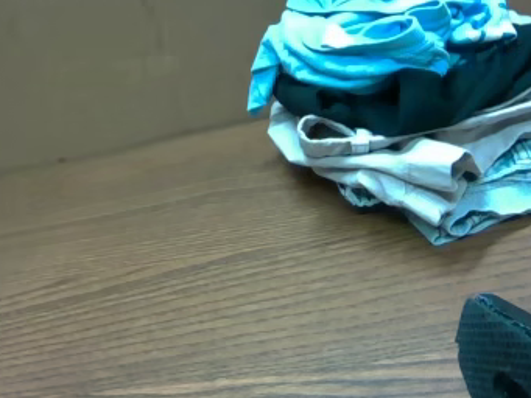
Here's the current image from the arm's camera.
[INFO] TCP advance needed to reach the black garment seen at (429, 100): 9.8 in.
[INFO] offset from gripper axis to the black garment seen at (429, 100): Right: 5.5 in and down: 1.9 in.
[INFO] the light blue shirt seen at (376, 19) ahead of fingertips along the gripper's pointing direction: 12.7 in.
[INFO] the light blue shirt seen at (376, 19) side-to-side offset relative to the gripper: Right: 4.6 in.
